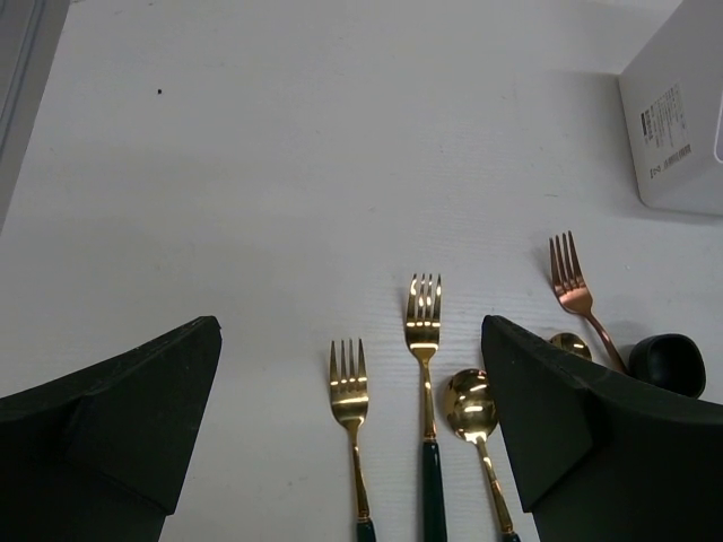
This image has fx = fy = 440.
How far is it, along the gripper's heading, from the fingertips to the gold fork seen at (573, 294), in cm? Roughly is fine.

11

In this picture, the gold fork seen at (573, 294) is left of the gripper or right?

right

